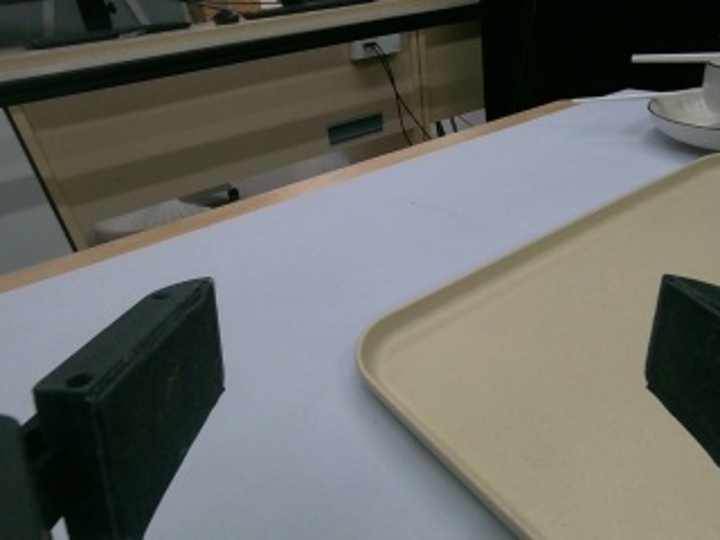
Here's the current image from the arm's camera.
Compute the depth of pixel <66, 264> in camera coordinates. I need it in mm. 438
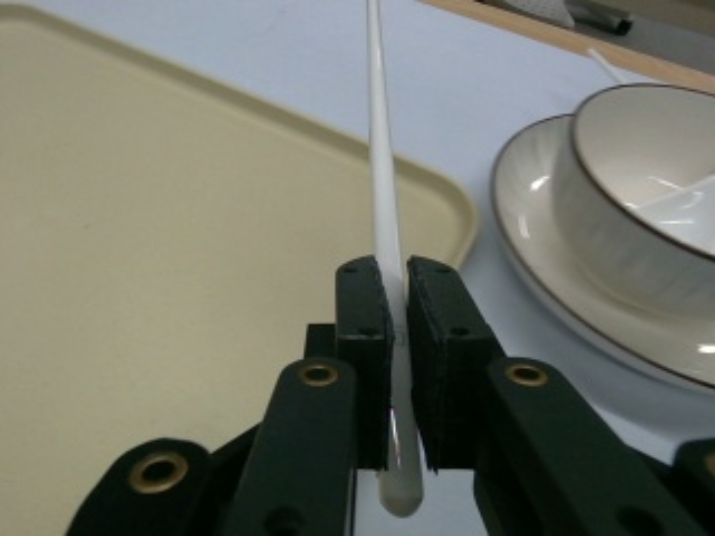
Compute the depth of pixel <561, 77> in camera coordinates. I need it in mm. 371
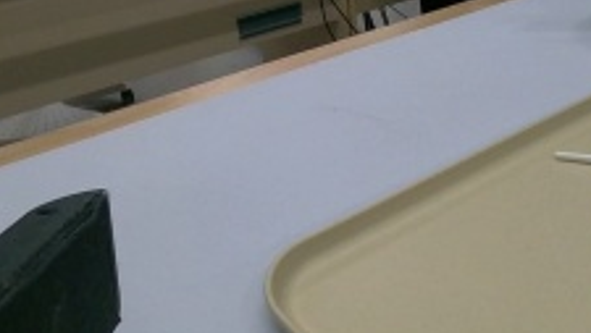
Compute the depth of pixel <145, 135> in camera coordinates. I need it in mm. 407
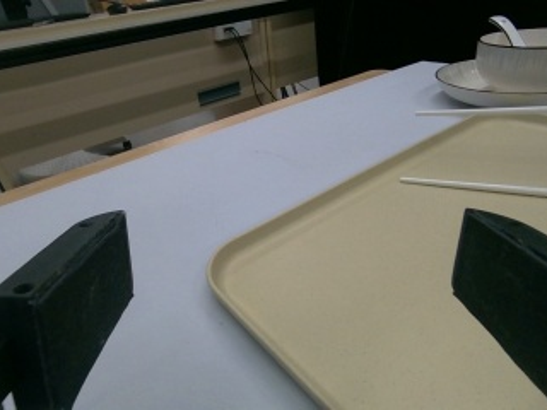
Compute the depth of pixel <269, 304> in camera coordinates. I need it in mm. 209
